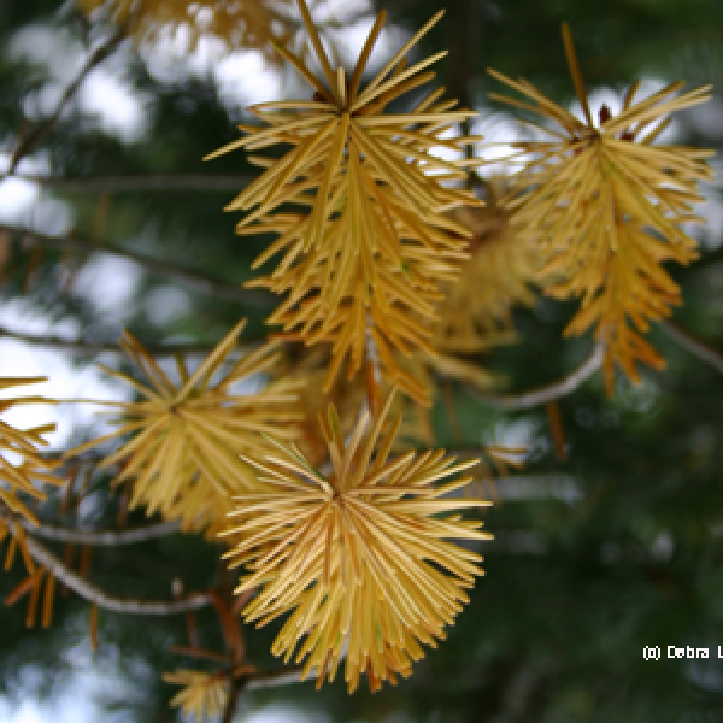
Would the short needle cluster @ column 357, row 553 go between two walls 0.03 m apart? -> no
If I'm looking through this camera, how far away is the short needle cluster @ column 357, row 553? Report lengths in m. Leave out the unit. -> 0.189
